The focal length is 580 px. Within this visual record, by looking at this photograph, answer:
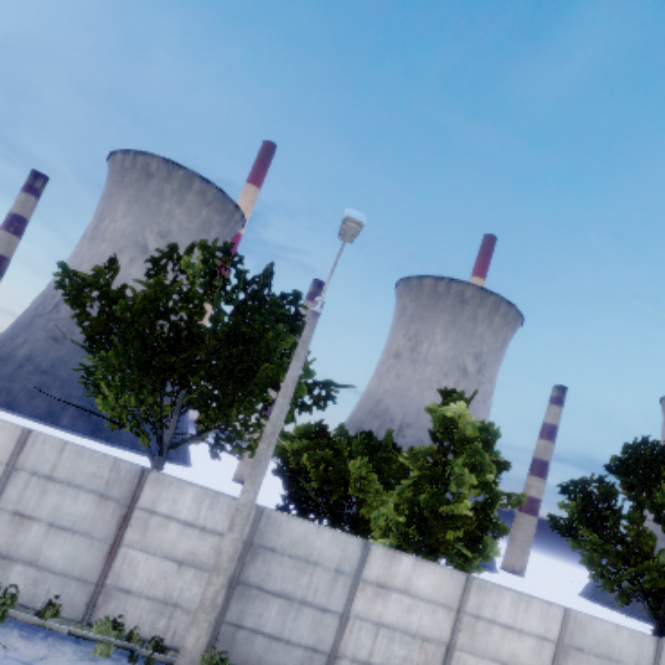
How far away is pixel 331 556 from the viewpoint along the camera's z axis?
14.2m

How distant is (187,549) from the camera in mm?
13759

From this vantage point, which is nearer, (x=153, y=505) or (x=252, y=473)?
(x=252, y=473)

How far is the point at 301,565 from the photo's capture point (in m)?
14.1

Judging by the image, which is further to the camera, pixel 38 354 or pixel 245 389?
pixel 38 354

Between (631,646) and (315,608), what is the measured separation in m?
8.80

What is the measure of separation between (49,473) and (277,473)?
793 cm

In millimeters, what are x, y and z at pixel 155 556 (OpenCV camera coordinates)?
(-4197, 5422, 13622)

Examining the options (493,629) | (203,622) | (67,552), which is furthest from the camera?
(493,629)

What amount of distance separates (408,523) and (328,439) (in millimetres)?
5867

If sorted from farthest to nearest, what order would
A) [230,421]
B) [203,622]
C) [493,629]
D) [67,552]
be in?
[230,421], [493,629], [67,552], [203,622]

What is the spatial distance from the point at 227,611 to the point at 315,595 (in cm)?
214

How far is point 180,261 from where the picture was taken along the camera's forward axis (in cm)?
1763

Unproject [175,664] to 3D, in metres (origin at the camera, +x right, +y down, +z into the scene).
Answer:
(-3.34, 7.14, 12.04)

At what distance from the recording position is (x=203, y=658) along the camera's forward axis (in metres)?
12.9

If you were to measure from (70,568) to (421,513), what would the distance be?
8.88m

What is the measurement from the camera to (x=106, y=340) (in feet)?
67.7

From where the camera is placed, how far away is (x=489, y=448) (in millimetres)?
17411

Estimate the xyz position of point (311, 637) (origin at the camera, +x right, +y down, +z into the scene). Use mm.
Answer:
(-492, 7567, 13754)

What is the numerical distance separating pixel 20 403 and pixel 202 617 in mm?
75396

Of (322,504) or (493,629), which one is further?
(322,504)

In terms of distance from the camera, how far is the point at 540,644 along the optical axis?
1453 cm

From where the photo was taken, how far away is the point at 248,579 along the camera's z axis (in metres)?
13.8
